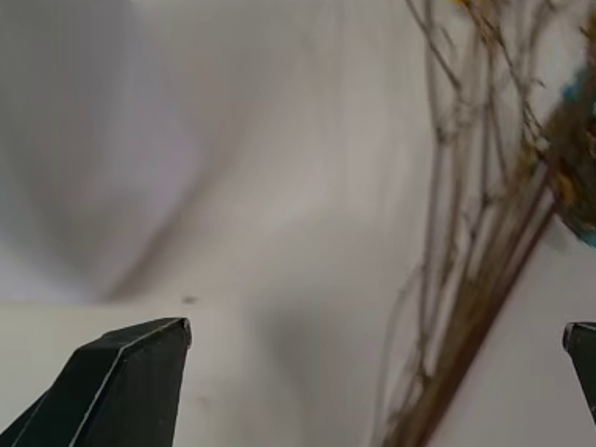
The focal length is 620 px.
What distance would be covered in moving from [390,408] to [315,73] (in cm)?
10.4

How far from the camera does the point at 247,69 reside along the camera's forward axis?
19.0 cm

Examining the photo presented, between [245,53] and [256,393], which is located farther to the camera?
[245,53]

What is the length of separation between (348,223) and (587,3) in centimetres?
11.6

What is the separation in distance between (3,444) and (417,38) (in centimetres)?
17.4

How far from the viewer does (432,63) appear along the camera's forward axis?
0.20m

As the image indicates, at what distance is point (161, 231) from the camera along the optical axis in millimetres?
159

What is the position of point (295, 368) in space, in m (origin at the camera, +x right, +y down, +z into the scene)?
(-0.001, 0.035, 0.146)

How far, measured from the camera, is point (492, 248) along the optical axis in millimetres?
166

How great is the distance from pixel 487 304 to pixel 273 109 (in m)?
0.08

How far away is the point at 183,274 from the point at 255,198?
2.9 cm

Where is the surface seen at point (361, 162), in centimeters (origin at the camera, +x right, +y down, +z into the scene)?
(1.8, -1.7, 17.8)

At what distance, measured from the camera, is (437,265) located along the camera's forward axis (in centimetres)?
16.3

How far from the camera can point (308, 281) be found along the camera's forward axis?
0.16 m

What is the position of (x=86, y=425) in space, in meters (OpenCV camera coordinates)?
(-0.022, 0.021, 0.064)

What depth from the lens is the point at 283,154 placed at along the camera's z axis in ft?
0.58

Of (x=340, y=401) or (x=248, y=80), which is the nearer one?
(x=340, y=401)

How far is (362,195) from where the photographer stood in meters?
0.17

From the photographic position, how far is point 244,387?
14.3 cm

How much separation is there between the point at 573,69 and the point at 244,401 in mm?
145

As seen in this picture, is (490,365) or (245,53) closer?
(490,365)
